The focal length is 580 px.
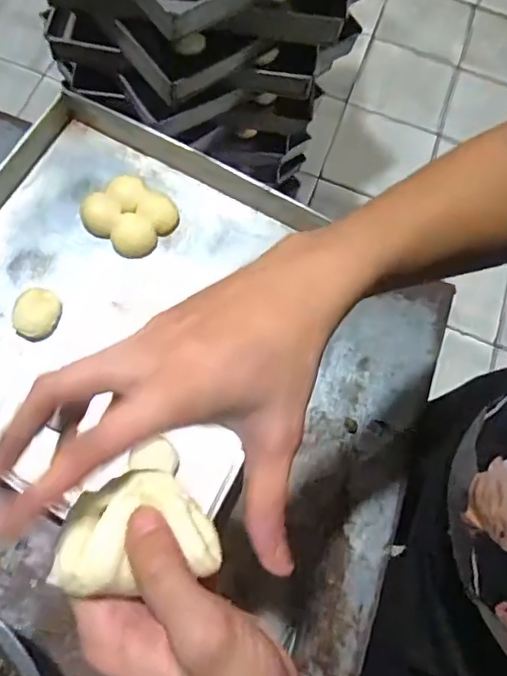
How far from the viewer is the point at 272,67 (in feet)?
3.092

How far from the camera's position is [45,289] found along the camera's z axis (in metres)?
0.747

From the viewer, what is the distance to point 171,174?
0.812 m

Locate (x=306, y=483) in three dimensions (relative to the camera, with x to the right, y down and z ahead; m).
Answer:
(0.060, 0.169, 0.724)

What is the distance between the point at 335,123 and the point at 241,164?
2.455 feet

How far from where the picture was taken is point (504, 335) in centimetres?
173.4

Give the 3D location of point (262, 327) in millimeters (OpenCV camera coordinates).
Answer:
(3, -6, 279)

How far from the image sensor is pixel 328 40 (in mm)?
882

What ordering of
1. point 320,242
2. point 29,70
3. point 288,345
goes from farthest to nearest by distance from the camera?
point 29,70
point 320,242
point 288,345

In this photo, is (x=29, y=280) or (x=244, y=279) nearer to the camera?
(x=244, y=279)

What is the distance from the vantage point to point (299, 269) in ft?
0.998

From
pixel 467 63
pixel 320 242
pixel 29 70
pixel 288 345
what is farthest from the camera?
pixel 467 63

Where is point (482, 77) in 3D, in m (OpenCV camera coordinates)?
(0.810, -0.934, 2.044)

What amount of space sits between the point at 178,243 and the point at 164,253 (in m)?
0.024

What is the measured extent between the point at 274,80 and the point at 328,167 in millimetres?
901

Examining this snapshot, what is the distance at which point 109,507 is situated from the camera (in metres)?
0.274

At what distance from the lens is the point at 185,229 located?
31.38 inches

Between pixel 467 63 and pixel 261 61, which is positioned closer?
pixel 261 61

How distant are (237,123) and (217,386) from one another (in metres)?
0.950

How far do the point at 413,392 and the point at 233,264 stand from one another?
0.290 m

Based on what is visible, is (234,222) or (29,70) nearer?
(234,222)

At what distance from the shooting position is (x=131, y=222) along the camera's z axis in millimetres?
772

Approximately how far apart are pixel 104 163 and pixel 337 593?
2.074ft
